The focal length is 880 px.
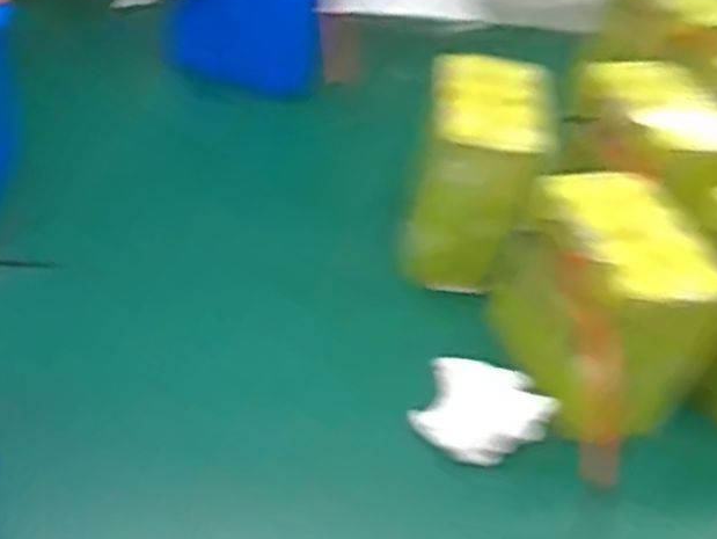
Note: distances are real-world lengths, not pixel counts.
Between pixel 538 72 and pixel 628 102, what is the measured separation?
0.252 feet

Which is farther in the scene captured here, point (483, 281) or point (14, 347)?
point (483, 281)

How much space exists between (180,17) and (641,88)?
17.61 inches

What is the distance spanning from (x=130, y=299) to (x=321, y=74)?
34.5cm

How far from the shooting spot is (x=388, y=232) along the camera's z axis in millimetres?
831

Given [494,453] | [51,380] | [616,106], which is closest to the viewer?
[494,453]

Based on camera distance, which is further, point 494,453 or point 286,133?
point 286,133

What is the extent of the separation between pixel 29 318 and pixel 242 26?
1.216ft

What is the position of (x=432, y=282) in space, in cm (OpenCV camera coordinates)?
(6.2, 1.4, 80.9)

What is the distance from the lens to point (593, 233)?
24.83 inches

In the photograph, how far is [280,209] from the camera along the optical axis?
2.642 feet

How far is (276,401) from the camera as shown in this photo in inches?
31.78

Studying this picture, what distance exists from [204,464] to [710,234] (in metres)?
0.45

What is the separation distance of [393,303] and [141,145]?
0.876ft

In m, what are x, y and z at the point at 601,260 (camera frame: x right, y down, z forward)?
(0.156, -0.003, 0.618)

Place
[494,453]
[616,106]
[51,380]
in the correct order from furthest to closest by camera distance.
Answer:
[616,106], [51,380], [494,453]

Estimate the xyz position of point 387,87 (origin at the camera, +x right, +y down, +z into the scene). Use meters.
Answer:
(0.023, -0.176, 0.911)

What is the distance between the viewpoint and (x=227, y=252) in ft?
2.60

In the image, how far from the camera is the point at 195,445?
2.583 ft

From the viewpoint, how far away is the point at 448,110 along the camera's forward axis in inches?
29.24

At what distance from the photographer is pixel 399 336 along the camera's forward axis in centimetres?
82.5

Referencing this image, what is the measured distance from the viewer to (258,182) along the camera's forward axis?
0.80 meters

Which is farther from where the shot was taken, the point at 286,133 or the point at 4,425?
the point at 286,133
